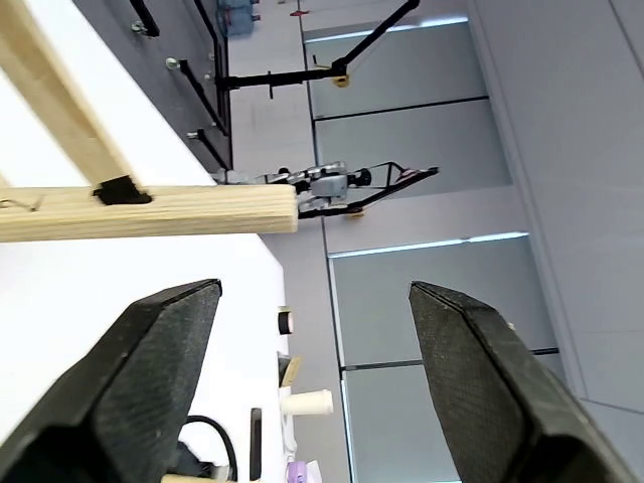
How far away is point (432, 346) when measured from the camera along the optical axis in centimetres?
8.6

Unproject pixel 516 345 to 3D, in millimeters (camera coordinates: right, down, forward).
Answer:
(39, 17, 62)

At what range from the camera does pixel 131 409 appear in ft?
0.189

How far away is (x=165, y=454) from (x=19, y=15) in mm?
172

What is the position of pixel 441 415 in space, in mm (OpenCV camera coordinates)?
(31, 39, 80)

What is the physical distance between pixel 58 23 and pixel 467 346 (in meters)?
0.475

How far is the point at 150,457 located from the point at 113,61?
509mm

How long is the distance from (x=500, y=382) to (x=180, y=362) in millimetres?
71

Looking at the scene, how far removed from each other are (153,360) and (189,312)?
18mm

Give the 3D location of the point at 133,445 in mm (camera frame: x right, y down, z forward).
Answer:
(-36, 34, 58)

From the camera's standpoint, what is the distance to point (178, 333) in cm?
7.5

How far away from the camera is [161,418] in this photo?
6.7 cm

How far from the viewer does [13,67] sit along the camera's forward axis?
129 mm

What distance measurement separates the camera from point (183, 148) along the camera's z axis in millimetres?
571

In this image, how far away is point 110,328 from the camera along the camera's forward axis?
0.064 metres

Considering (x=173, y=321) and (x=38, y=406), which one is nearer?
(x=38, y=406)

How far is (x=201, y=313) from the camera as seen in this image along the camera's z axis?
0.089m

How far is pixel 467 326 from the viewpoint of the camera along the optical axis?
2.63 inches

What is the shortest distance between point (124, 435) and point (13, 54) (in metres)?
0.168
